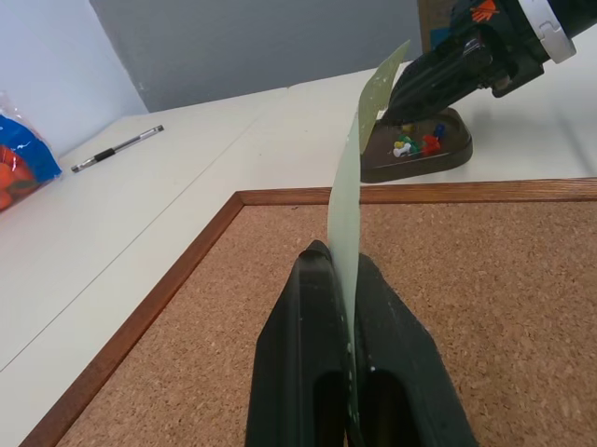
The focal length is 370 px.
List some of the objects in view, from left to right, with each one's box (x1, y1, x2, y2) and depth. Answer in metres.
blue and orange bag: [0, 93, 62, 211]; 0.533 m
brown cork board: [21, 178, 597, 447]; 0.176 m
brown cork board: [59, 202, 597, 447]; 0.156 m
black and silver pen: [71, 125, 164, 172]; 0.569 m
dark brown tray: [361, 108, 473, 183]; 0.275 m
colorful push pin: [393, 143, 411, 157]; 0.275 m
colorful push pin: [423, 135, 440, 156]; 0.271 m
colorful push pin: [433, 123, 446, 141]; 0.279 m

